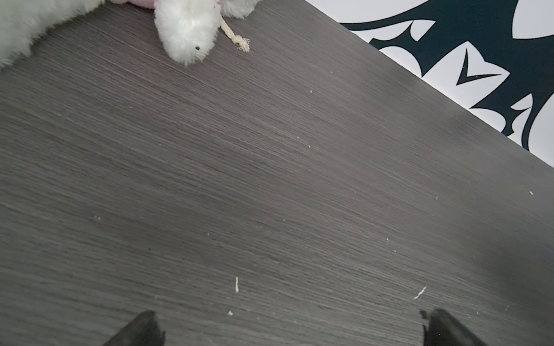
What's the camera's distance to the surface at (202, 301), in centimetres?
Looking through the camera, the surface at (202, 301) is about 18.9 centimetres away.
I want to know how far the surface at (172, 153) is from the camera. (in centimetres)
In camera coordinates, the surface at (172, 153) has a depth of 22.5 centimetres.
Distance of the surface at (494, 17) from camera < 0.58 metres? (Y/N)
Y
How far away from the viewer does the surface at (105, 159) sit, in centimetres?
In this image, the depth of the surface at (105, 159) is roughly 20.2 centimetres.
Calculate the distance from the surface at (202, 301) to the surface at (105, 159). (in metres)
As the crow flies, the surface at (202, 301) to the surface at (105, 159) is 0.117 metres.
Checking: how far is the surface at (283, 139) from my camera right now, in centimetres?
The depth of the surface at (283, 139) is 28.1 centimetres.
